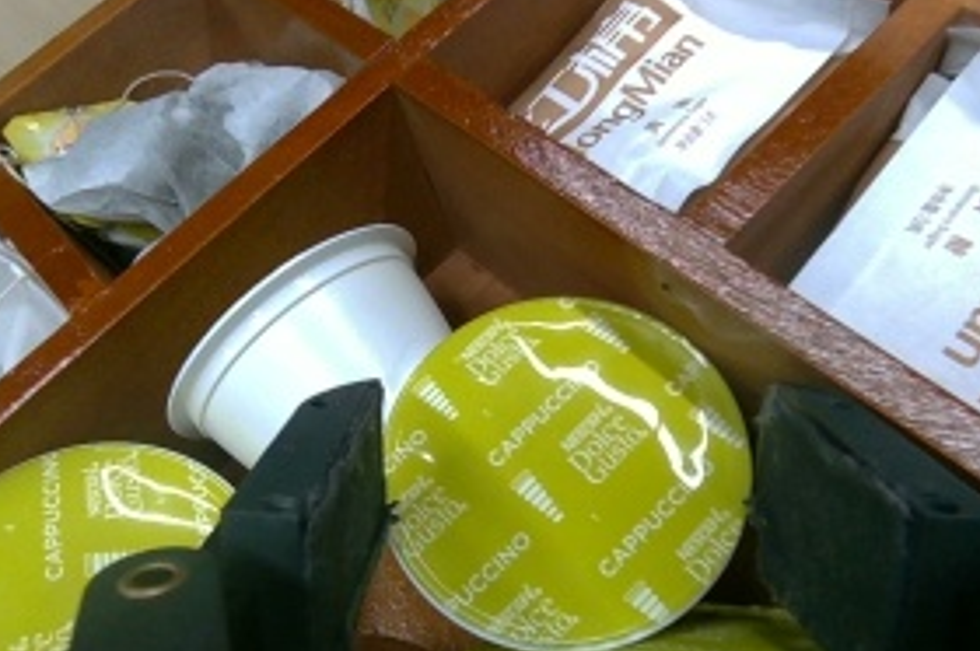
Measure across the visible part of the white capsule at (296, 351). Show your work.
Physical size ≈ 4.5 cm
Edges: (165, 406), (427, 297)
Apparent size = √((427 − 165)² + (406 − 297)²) = 284 px
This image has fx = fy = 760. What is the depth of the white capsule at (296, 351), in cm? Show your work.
Depth = focal length × physical size ÷ apparent size = 760 × 4.5 ÷ 284 = 12.0 cm
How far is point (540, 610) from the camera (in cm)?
10.1
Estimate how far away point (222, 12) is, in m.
0.161
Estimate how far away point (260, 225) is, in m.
0.126
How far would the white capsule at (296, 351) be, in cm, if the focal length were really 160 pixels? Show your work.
Depth = focal length × physical size ÷ apparent size = 160 × 4.5 ÷ 284 = 2.5 cm
